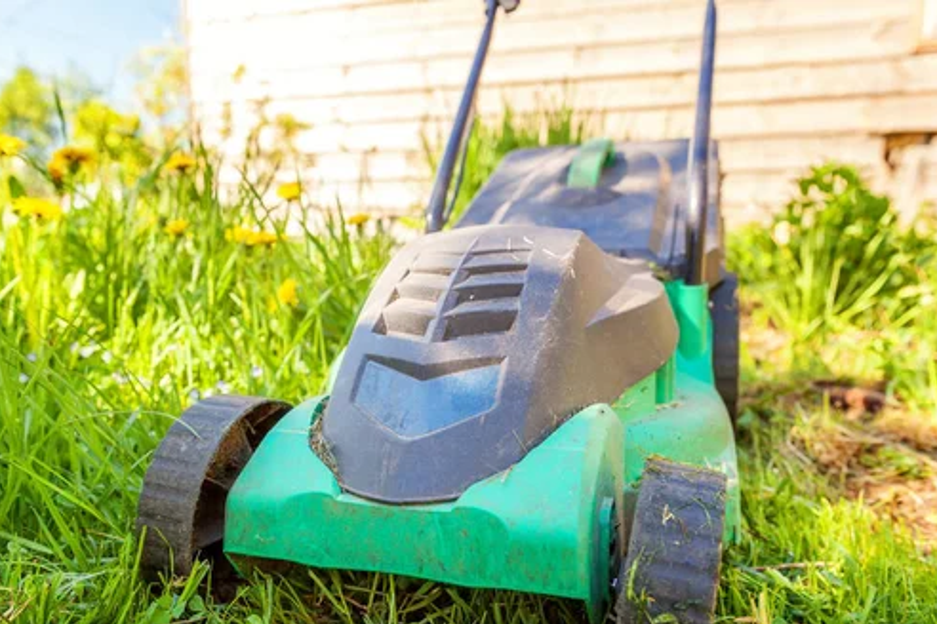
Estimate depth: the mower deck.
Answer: ~83.4 cm
